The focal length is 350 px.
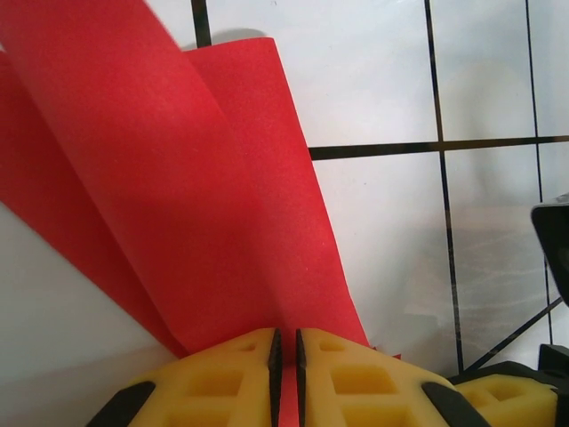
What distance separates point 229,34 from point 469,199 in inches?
4.93

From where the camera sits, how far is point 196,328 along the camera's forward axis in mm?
80

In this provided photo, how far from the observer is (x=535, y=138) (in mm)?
200

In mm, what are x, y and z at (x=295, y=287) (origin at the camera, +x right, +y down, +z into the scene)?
(3, 19, 94)

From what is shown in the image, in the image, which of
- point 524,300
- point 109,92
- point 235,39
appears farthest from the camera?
point 524,300

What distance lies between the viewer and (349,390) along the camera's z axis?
0.234 feet

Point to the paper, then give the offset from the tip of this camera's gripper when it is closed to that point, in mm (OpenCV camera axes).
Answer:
(178, 178), offset (-24, -42, -19)

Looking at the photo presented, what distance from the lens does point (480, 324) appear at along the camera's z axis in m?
0.16

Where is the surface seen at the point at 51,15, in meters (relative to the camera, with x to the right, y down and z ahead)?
(-0.041, -0.035, 0.062)

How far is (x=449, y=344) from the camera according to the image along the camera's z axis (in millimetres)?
147

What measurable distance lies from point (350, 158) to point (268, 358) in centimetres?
6.8

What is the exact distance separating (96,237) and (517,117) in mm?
210

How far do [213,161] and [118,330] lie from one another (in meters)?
0.04

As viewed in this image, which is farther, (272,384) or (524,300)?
(524,300)

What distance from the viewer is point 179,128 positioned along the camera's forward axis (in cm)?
7.4

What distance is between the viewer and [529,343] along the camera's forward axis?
19.2 centimetres

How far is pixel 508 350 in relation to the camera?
0.18 meters

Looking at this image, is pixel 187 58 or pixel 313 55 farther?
pixel 313 55
